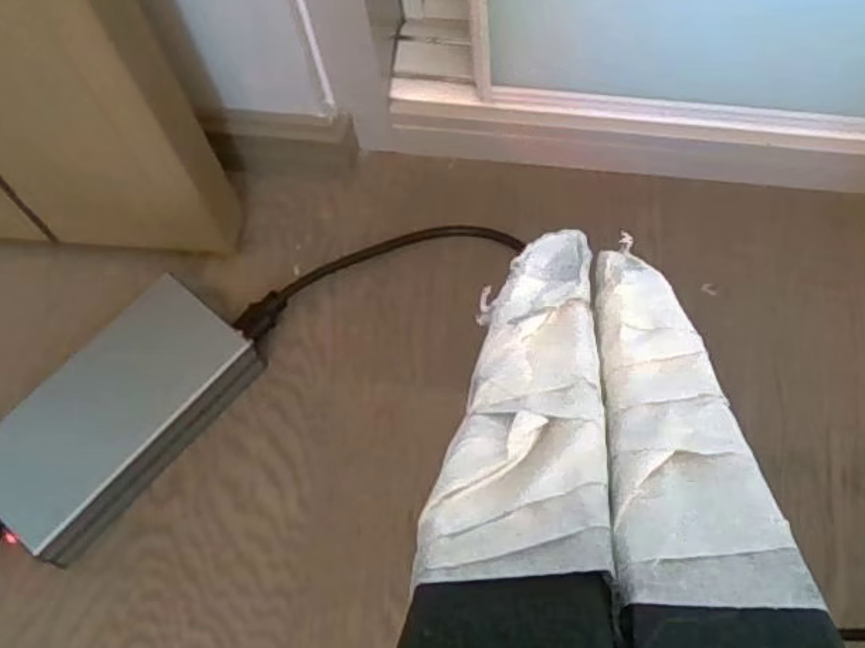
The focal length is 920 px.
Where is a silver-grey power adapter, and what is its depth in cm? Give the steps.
Location: (74, 453)
Opposite edges: (4, 522), (214, 312)
Size in the image = sqrt((214 - 4)**2 + (522 - 312)**2) = 297 px
Physical size ~ 21.7 cm
Distance = focal length * physical size / size in the image = 920 * 21.7 / 297 = 67.2 cm
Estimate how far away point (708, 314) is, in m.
0.793
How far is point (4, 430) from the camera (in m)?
0.702
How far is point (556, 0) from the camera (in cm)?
69.2
